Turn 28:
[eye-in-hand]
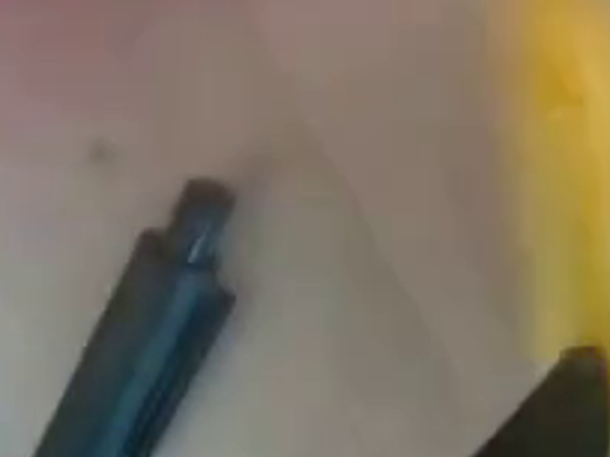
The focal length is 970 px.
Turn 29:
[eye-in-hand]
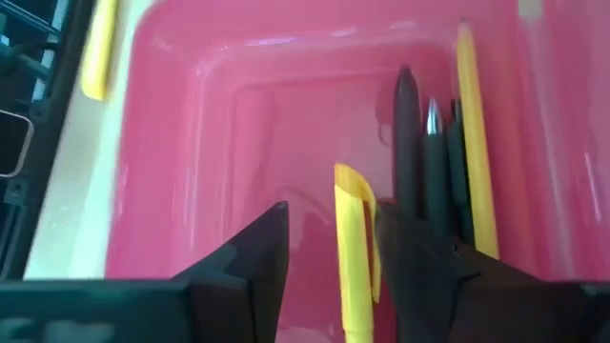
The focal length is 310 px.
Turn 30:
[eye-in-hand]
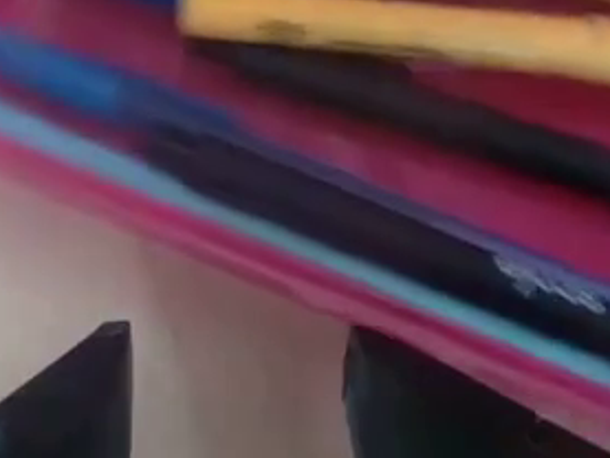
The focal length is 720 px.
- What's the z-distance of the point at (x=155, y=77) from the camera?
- 13.0 cm
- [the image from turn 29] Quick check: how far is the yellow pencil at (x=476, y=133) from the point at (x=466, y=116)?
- 0.8 cm
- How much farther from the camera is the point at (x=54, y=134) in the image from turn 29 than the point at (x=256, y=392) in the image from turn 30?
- 9.3 cm
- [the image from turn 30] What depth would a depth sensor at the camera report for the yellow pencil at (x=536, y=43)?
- 12.5 cm
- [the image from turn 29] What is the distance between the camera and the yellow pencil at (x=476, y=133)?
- 11.2 cm
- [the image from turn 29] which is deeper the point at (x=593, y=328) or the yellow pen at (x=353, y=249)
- the yellow pen at (x=353, y=249)
